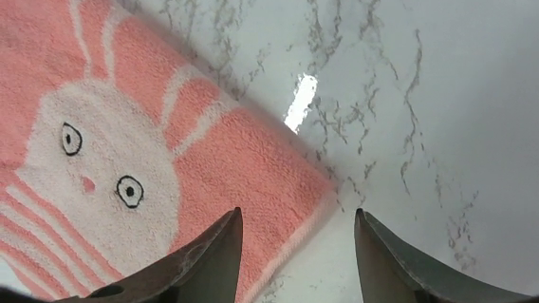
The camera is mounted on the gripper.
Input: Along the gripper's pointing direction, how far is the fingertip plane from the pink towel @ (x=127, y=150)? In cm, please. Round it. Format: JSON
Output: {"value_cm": 7}
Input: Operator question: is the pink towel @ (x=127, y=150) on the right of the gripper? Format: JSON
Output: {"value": false}
